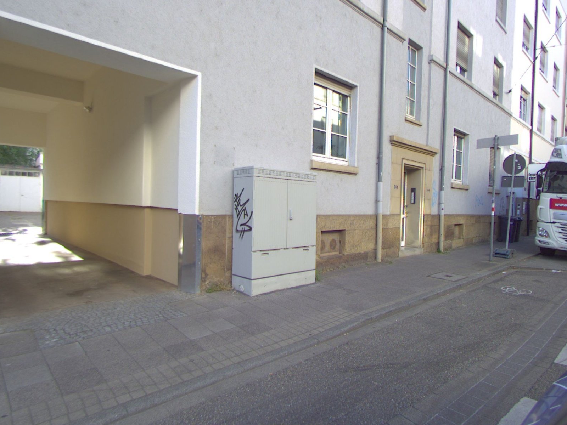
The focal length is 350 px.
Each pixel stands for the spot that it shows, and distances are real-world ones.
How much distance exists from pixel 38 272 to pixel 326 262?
17.3 feet

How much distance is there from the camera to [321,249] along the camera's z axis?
723 cm

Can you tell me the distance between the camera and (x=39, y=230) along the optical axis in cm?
1386

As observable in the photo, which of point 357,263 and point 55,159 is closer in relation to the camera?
point 357,263

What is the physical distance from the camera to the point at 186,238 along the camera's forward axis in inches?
202

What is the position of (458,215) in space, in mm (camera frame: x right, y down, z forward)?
(5834, 83, 11718)

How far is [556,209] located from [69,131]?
14.4m

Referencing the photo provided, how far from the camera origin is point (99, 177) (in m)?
8.05

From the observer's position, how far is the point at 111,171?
24.3ft

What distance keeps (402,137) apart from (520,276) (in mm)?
3968

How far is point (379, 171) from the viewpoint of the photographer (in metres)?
8.37

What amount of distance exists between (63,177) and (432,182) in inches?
430

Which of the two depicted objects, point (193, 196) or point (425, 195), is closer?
point (193, 196)

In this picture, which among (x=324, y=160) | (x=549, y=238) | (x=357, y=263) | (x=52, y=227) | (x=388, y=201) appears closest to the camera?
(x=324, y=160)

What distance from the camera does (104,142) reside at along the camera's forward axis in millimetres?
7732

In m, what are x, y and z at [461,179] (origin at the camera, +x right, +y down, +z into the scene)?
(6.31, -1.12, 12.44)

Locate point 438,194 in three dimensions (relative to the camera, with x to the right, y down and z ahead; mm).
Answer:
(4704, -536, 10666)

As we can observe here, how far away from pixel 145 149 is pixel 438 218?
27.9 feet

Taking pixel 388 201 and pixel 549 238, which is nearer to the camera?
pixel 388 201

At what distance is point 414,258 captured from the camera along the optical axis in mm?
8798

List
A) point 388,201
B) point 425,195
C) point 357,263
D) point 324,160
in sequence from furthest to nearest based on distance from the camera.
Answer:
1. point 425,195
2. point 388,201
3. point 357,263
4. point 324,160

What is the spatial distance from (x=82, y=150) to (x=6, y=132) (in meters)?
4.90

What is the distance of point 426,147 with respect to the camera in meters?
9.84
